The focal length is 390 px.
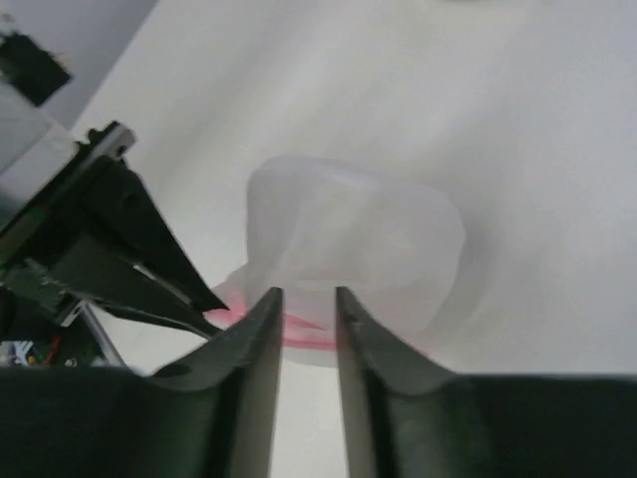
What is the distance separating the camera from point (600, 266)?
0.280 m

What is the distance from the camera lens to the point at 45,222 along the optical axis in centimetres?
14.1

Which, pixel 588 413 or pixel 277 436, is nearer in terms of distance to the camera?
pixel 588 413

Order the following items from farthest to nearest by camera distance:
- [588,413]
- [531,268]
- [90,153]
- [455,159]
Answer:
[455,159] > [531,268] > [90,153] > [588,413]

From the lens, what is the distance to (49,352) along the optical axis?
504 millimetres

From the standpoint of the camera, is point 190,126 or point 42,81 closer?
point 42,81

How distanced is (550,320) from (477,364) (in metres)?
0.063

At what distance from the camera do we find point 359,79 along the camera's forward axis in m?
0.406

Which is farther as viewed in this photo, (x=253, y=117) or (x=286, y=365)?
(x=253, y=117)

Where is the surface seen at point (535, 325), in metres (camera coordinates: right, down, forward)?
(0.163, 0.062, 0.290)

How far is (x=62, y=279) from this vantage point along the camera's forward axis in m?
0.144

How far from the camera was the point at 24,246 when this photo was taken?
0.447 feet

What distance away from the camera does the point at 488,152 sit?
0.333 meters

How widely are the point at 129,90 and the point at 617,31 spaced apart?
23.14 inches

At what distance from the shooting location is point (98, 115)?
1.953 feet

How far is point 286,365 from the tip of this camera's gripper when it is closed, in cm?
24.1

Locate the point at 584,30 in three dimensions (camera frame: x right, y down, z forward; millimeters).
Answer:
(223, -178, 323)

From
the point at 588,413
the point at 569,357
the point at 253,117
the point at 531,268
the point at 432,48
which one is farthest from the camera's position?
the point at 253,117

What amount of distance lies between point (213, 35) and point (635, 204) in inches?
20.15

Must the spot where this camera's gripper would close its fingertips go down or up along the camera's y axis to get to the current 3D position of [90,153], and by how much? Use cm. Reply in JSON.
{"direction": "up", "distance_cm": 5.7}

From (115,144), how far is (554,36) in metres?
0.361

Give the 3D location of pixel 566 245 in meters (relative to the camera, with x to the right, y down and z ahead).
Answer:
(0.188, 0.002, 0.292)

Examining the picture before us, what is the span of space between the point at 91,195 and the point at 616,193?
339 millimetres

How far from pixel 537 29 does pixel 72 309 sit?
0.415m

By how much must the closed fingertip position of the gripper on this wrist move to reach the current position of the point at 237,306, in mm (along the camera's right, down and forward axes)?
(-42, 16, 72)

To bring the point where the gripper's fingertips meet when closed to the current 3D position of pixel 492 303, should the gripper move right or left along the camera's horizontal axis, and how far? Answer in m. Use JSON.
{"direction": "right", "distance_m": 0.140}

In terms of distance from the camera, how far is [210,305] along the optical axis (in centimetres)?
21.2
